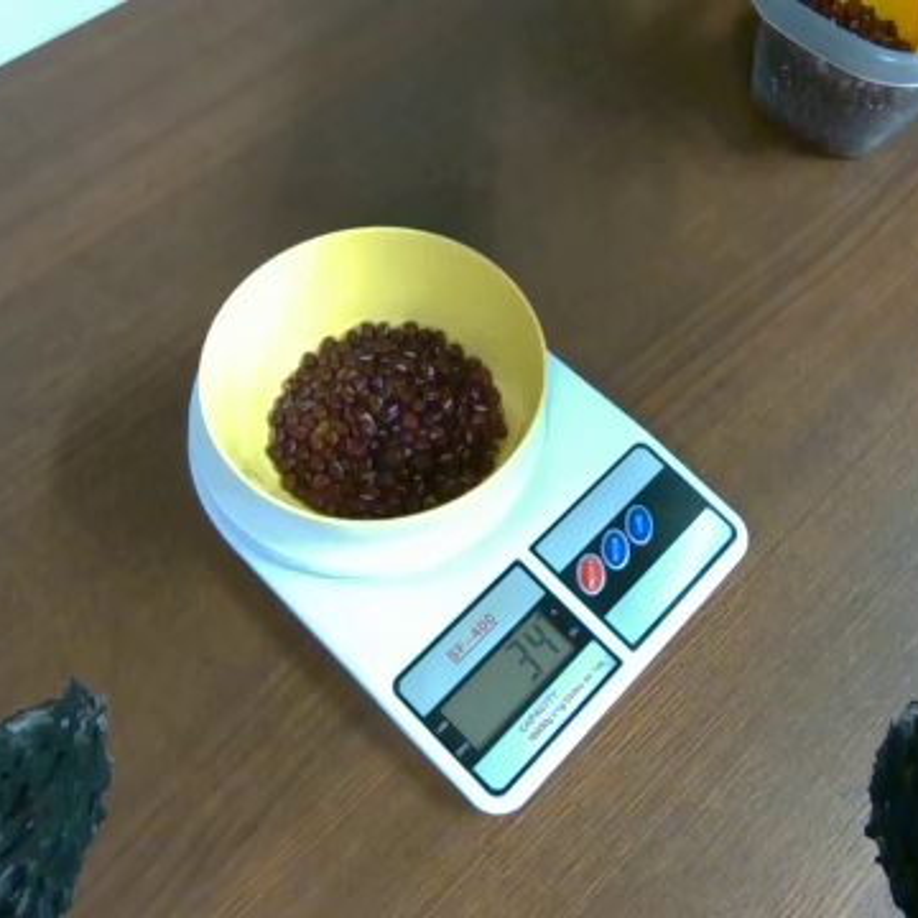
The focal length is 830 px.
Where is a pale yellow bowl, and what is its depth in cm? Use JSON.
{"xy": [368, 383], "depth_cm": 32.1}
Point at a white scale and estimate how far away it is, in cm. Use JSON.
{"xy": [564, 626], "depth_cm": 31.4}
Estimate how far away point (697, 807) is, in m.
0.304
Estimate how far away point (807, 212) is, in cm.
43.4
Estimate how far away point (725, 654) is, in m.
0.329
